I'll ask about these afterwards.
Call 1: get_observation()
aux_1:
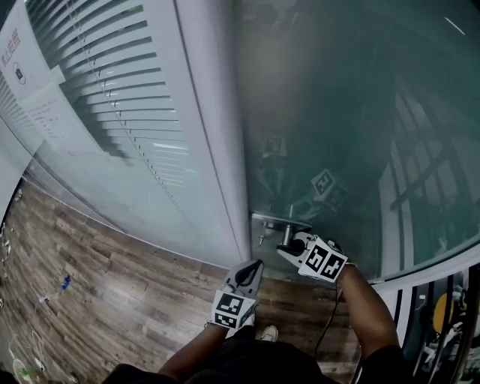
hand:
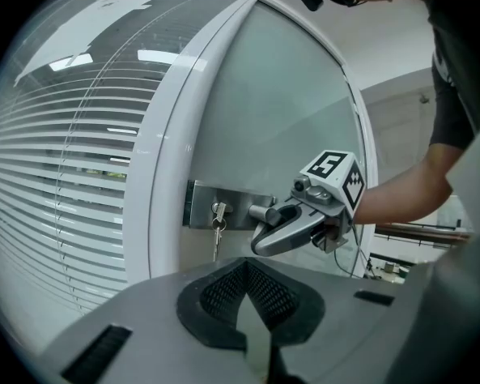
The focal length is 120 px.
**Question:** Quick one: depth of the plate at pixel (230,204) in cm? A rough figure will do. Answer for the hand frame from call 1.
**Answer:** Around 19 cm.

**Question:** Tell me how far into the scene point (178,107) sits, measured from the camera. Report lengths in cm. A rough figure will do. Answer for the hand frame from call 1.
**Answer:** Around 14 cm.

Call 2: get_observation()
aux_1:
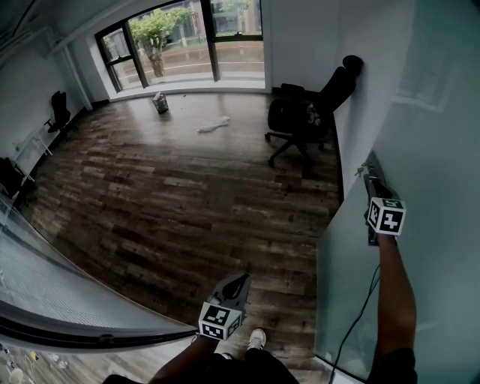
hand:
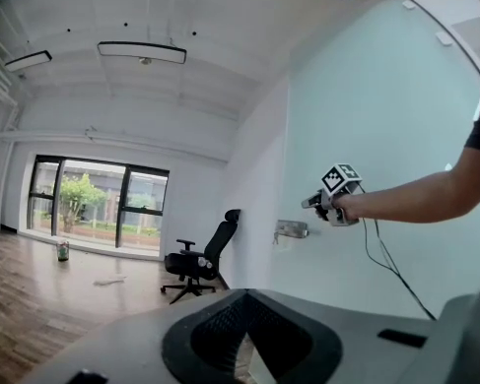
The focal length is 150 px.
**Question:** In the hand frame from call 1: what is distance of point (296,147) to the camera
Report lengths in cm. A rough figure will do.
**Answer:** Around 29 cm.

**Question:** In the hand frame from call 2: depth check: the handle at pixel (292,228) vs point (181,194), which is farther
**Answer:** Point (181,194).

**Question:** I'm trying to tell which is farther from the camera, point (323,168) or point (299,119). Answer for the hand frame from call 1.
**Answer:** Point (299,119).

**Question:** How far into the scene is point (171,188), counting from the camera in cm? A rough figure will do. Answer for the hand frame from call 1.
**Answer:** Around 14 cm.

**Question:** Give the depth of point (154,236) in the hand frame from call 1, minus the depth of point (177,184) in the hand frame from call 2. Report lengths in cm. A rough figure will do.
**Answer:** -275 cm.

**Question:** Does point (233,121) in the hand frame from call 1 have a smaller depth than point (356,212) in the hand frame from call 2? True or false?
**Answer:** True.

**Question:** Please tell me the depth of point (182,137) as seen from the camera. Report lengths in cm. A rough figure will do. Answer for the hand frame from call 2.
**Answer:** Around 282 cm.

